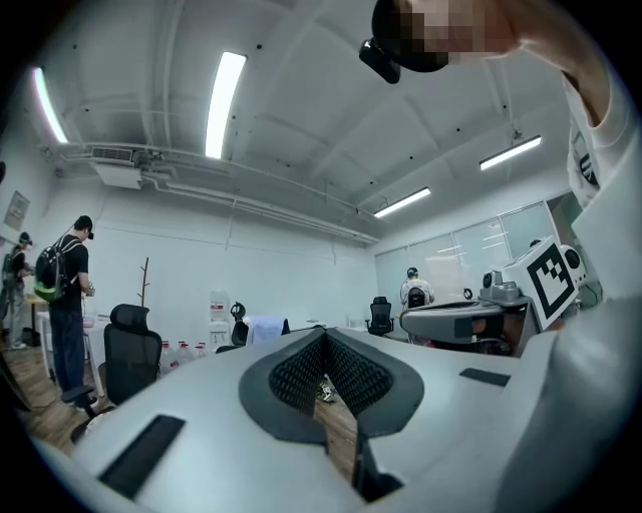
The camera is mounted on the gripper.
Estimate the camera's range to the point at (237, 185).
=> 248 centimeters
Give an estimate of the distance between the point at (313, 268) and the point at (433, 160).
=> 322 centimeters
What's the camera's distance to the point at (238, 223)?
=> 253 centimeters
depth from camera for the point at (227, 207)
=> 246 centimeters
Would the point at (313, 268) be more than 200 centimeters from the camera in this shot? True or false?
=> true
